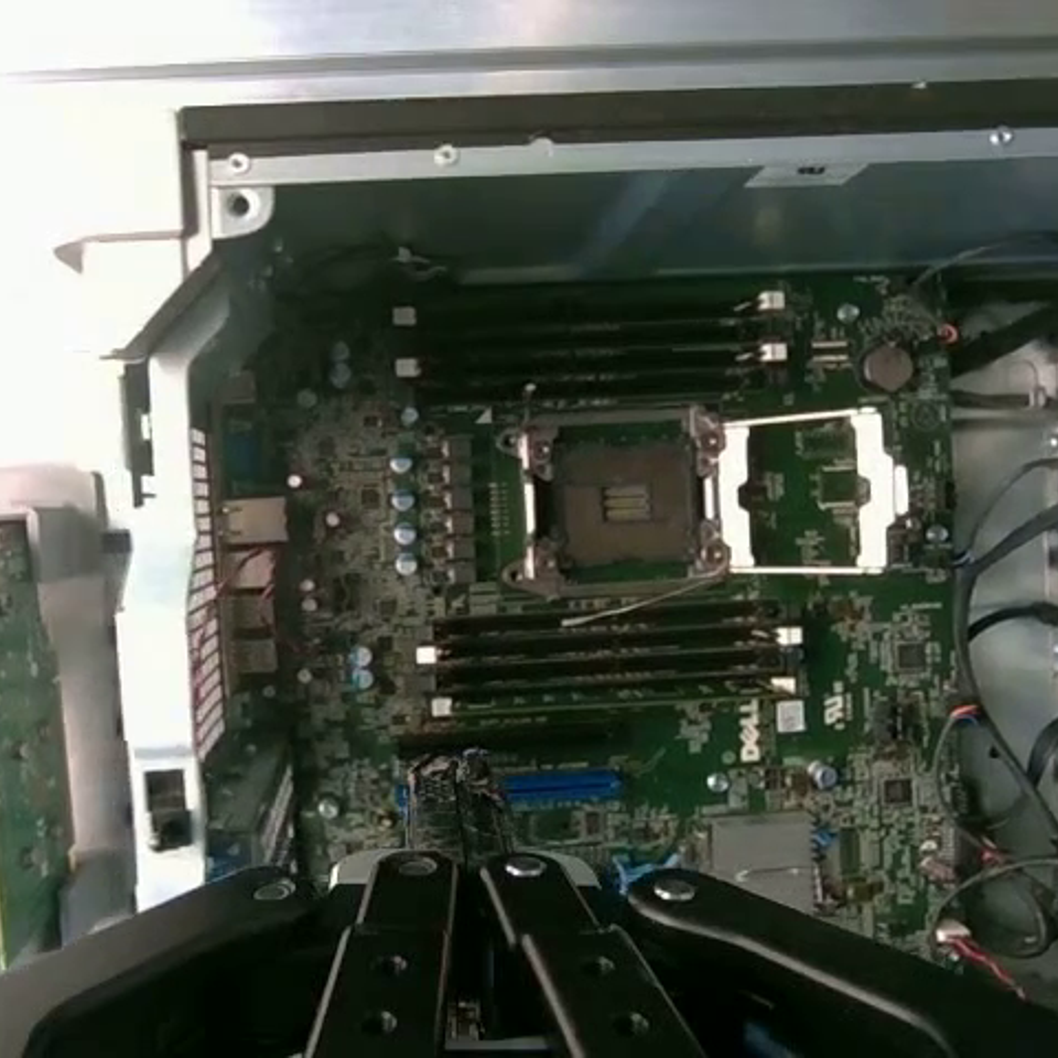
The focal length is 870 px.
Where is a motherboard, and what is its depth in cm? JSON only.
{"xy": [609, 541], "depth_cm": 35.9}
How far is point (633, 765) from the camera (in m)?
0.365
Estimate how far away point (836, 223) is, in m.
0.297
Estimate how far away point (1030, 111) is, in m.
0.211
